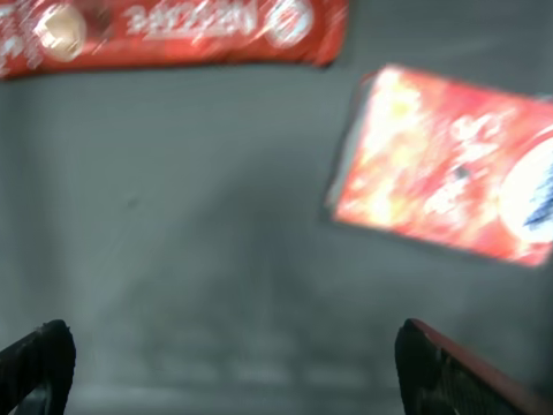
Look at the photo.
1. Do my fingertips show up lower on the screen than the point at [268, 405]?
no
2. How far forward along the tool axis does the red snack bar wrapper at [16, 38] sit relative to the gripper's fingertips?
0.096 metres
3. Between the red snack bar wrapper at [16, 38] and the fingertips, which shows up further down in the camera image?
the fingertips
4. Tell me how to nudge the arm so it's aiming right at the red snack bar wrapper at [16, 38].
0.091 metres to the left; 0.068 metres up
